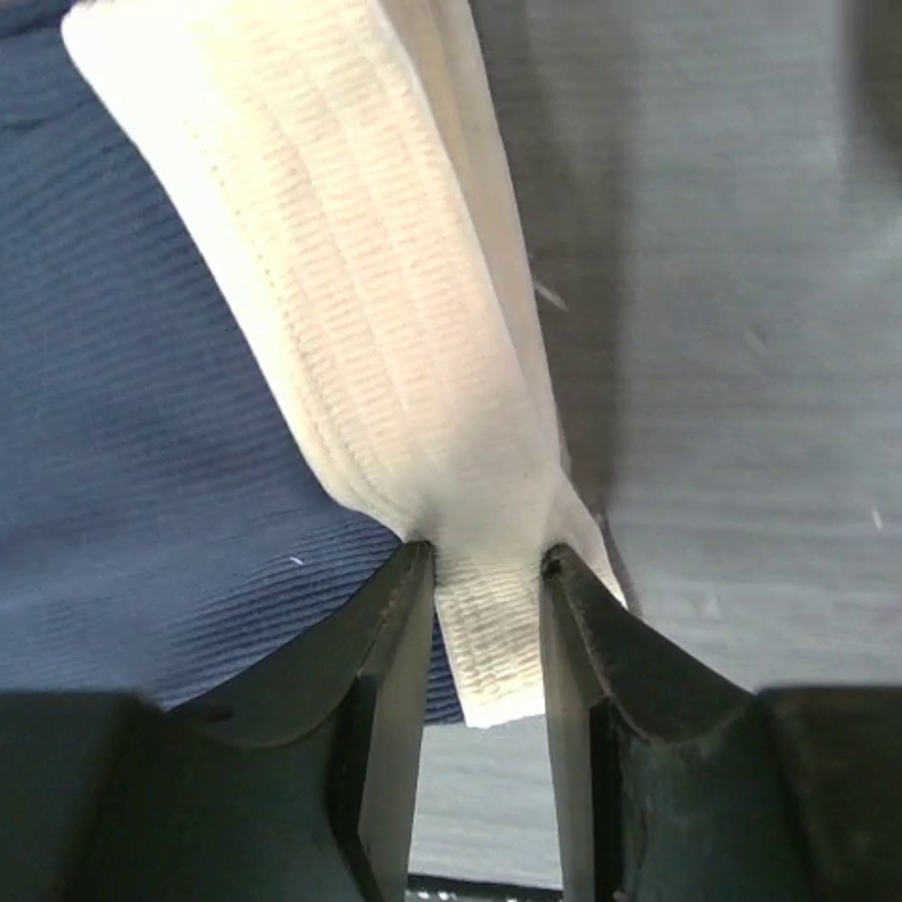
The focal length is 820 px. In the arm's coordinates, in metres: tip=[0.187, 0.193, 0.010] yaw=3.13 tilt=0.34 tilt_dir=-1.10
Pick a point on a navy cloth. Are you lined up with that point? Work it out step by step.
Navy cloth: at (23, 502)
Where the gripper would land: (481, 556)
Gap right in the picture ≈ -0.087 m
Gap up in the picture ≈ 0.007 m
Picture right, in the arm's axes = (cos(yaw), sin(yaw)) = (cos(3.13), sin(3.13)) = (-1.000, 0.012)
Picture up, in the arm's axes = (-sin(yaw), cos(yaw)) = (-0.012, -1.000)
Move = gap right × picture right + gap up × picture up = -0.087 × (-1.000, 0.012) + 0.007 × (-0.012, -1.000) = (0.087, -0.008) m
New position = tip + move = (0.187, 0.193) + (0.087, -0.008) = (0.274, 0.185) m
Length of the move = √(0.087² + (-0.008)²) = 0.087 m
Lined up (within 0.02 m)? 0.087 ≥ 0.02, so no
